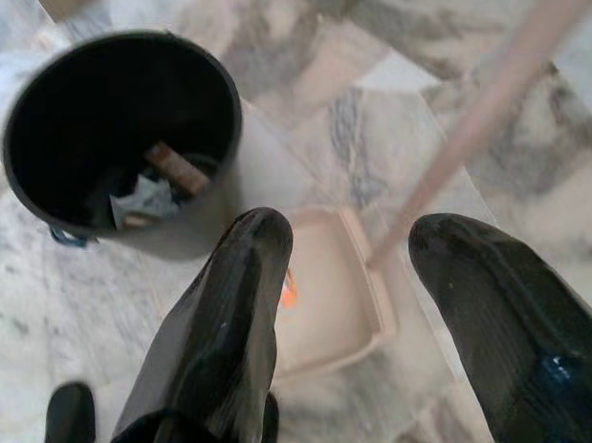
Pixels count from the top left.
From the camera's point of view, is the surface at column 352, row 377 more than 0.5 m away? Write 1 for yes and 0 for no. 1
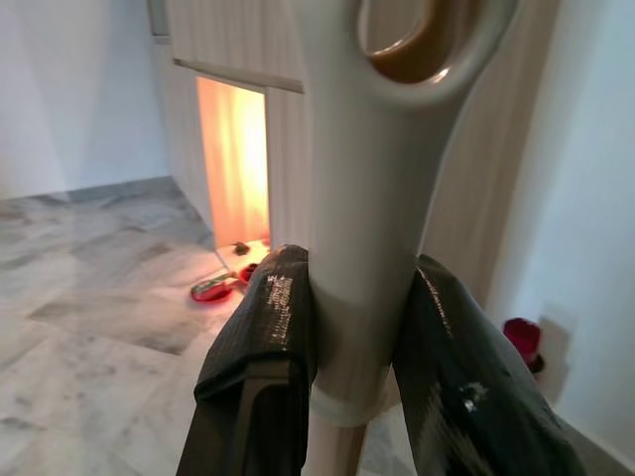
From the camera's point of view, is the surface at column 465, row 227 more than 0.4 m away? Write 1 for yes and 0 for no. 1
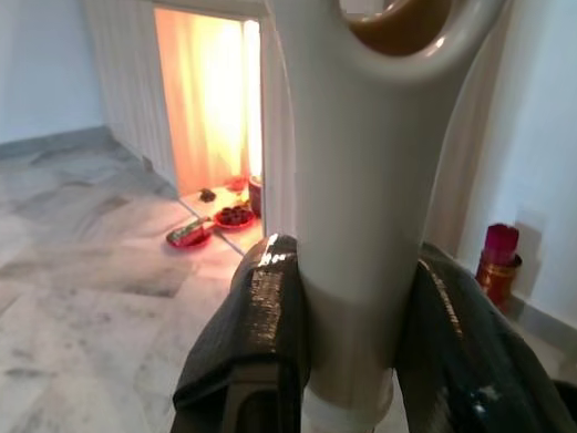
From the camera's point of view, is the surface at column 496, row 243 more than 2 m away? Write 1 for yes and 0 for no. 0
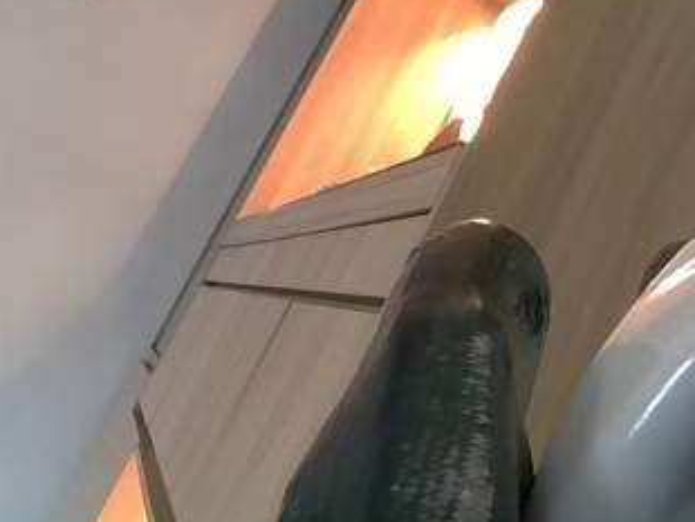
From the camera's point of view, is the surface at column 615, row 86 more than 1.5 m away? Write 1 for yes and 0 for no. 0
